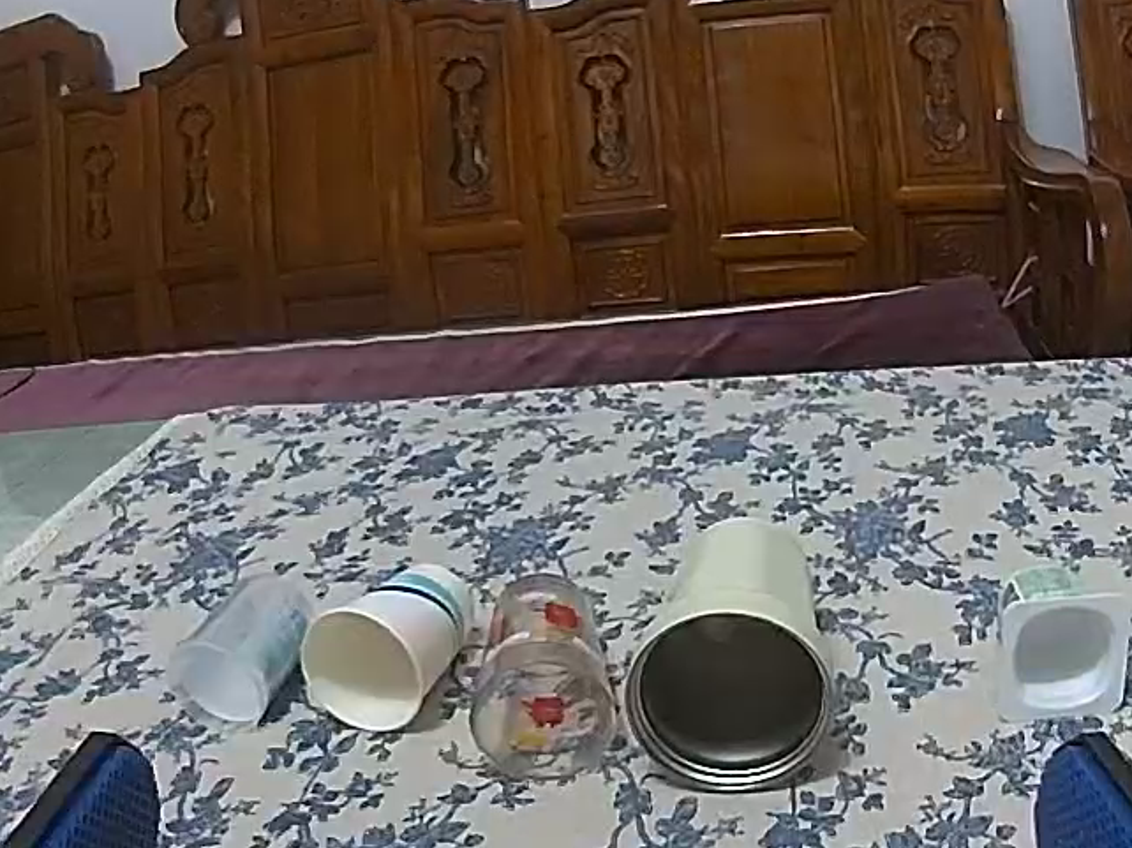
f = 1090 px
Operator: How wide does the white paper cup at x=372, y=654 measure? Use a full sentence.
Robot: In reality, the white paper cup at x=372, y=654 is 62 mm wide.
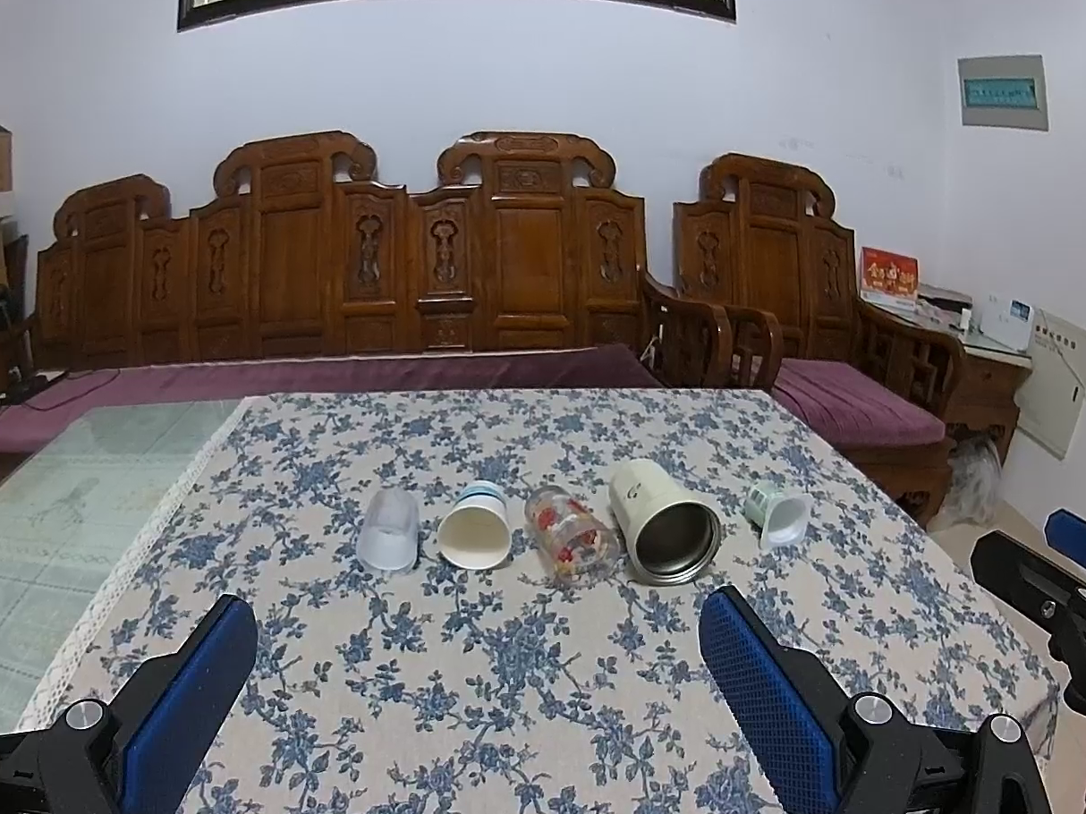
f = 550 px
Operator: How wide does the frosted cup at x=389, y=525 measure? Use a full sentence.
Robot: In reality, the frosted cup at x=389, y=525 is 56 mm wide.
